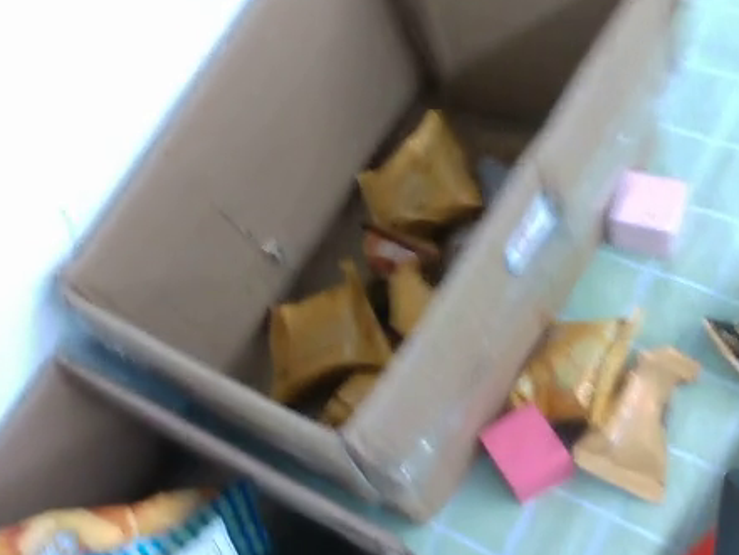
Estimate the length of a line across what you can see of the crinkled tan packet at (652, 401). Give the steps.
Real size ≈ 9.3 cm
Endpoints: (612, 483), (677, 352)
Apparent size = √((677 − 612)² + (483 − 352)²) = 146 px
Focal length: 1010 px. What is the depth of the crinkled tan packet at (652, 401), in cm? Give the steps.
Depth = focal length × real size ÷ apparent size = 1010 × 9.3 ÷ 146 = 64.3 cm
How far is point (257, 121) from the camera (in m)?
0.551
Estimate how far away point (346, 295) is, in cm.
59.5
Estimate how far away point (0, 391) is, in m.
0.479
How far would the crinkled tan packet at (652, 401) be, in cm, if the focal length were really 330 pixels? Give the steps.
Depth = focal length × real size ÷ apparent size = 330 × 9.3 ÷ 146 = 21.0 cm
